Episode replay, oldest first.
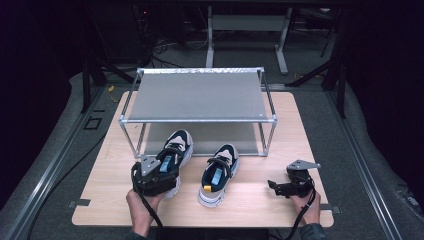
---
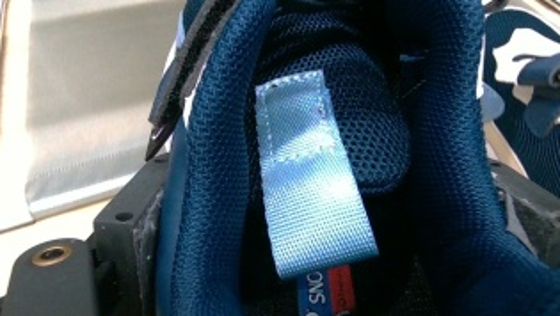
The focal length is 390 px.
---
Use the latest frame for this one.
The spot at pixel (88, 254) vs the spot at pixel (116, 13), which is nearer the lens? spot at pixel (88, 254)
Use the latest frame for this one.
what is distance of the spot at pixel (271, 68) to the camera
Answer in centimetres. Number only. 8.6
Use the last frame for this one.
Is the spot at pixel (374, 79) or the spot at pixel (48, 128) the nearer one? spot at pixel (374, 79)
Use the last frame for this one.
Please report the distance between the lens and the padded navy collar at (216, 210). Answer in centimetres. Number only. 6.9
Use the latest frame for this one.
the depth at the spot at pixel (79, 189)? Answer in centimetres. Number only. 22.2
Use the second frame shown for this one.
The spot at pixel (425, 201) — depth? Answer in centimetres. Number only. 7.6
